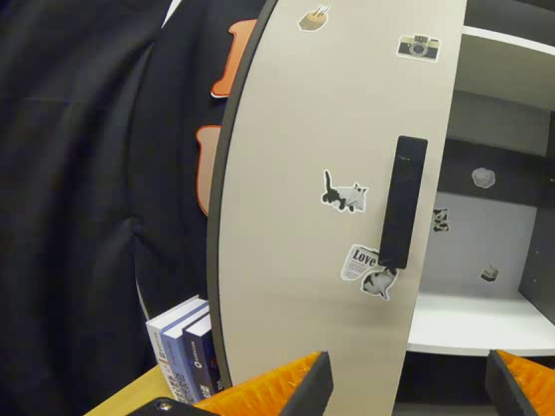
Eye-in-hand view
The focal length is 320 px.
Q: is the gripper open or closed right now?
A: it's open
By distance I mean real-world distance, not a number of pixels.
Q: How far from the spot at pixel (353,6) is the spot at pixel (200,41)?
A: The spot at pixel (200,41) and the spot at pixel (353,6) sit about 79.4 centimeters from each other.
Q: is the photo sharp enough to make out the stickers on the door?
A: yes, fairly sharp
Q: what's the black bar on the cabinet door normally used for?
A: it's a handle for pulling the door open or shut.
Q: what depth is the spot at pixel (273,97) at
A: In this image, the depth of the spot at pixel (273,97) is roughly 37.2 centimeters.
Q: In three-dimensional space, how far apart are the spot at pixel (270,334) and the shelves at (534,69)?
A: The spot at pixel (270,334) and the shelves at (534,69) are 56.5 centimeters apart.
